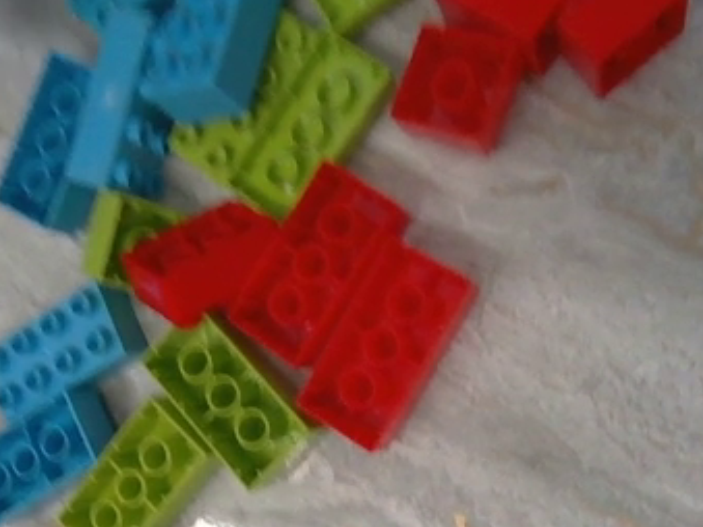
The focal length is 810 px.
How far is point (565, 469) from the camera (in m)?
0.262
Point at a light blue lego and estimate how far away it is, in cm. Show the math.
Location: (92, 333)
Edge pixels: (41, 313), (82, 383)
Size in pixels = sqrt((82 - 41)^2 + (383 - 313)^2) = 81 px
Actual size ≈ 3.2 cm
Depth = focal length * actual size / size in pixels = 810 * 3.2 / 81 = 32.0 cm
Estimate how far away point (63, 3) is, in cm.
33.7
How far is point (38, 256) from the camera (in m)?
0.341
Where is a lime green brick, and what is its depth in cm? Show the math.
Location: (247, 418)
Edge pixels: (171, 332), (285, 461)
Size in pixels = sqrt((285 - 171)^2 + (461 - 332)^2) = 172 px
Actual size ≈ 6.4 cm
Depth = focal length * actual size / size in pixels = 810 * 6.4 / 172 = 30.1 cm
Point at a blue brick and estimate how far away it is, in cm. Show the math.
Location: (210, 44)
Edge pixels: (172, 9), (271, 40)
Size in pixels = sqrt((271 - 172)^2 + (40 - 9)^2) = 104 px
Actual size ≈ 3.7 cm
Depth = focal length * actual size / size in pixels = 810 * 3.7 / 104 = 28.8 cm
